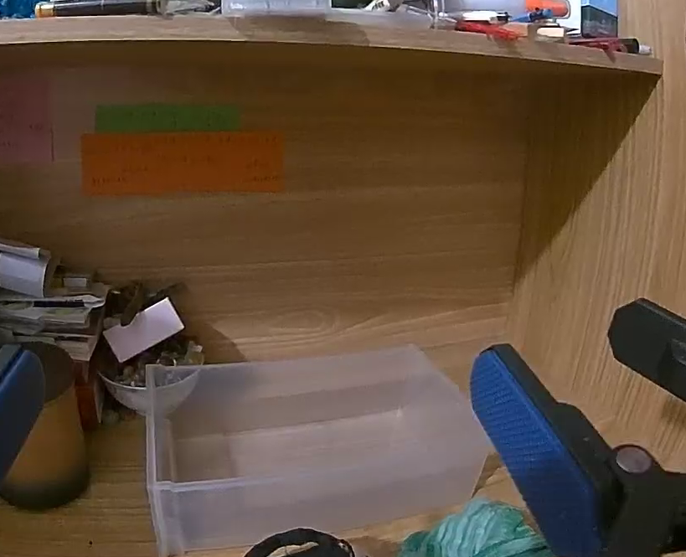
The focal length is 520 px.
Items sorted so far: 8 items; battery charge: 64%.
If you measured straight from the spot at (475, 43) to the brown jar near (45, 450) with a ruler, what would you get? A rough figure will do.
about 41 centimeters
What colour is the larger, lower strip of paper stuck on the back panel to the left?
Bright orange
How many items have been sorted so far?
So far, 8 items have been sorted.
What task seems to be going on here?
Putting items into a bin, perhaps
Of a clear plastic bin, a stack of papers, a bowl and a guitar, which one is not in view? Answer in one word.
Guitar
